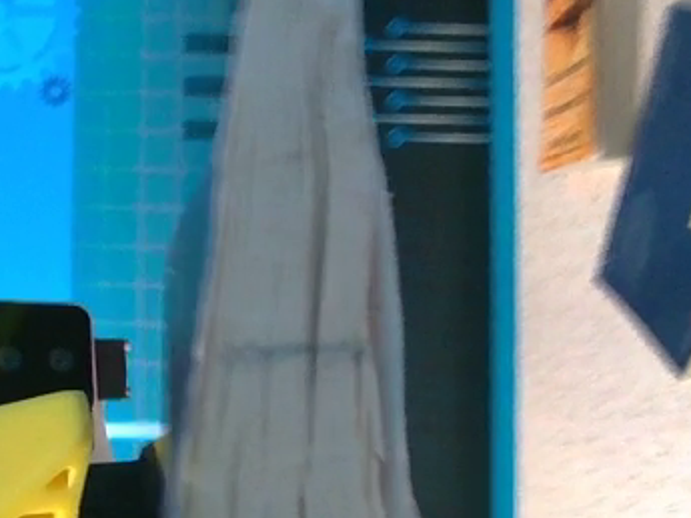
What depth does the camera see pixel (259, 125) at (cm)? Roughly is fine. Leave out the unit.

7

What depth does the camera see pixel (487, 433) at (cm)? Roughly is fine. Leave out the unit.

79

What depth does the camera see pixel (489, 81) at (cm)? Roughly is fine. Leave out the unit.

82

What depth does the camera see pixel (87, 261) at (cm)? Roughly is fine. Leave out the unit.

73

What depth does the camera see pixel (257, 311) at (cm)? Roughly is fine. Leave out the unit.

6

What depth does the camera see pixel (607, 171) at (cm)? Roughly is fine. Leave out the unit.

57

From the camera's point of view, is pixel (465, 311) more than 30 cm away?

yes

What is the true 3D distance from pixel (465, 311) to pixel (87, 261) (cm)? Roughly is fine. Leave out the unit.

37

